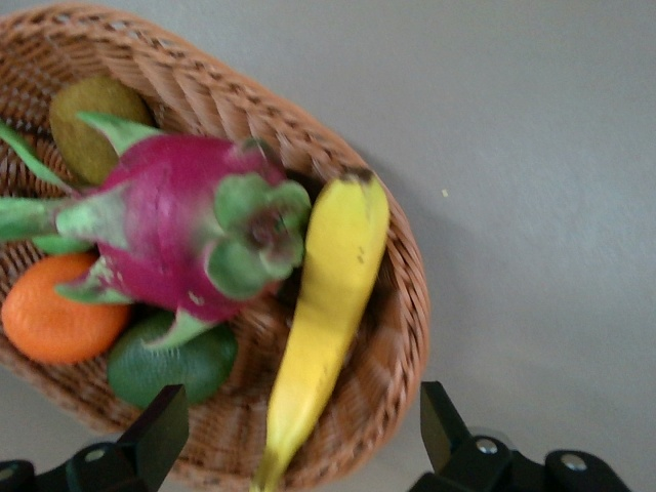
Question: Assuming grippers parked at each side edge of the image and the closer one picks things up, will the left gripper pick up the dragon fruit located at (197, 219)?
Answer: Yes.

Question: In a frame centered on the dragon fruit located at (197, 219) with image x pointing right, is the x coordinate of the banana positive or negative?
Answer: Positive.

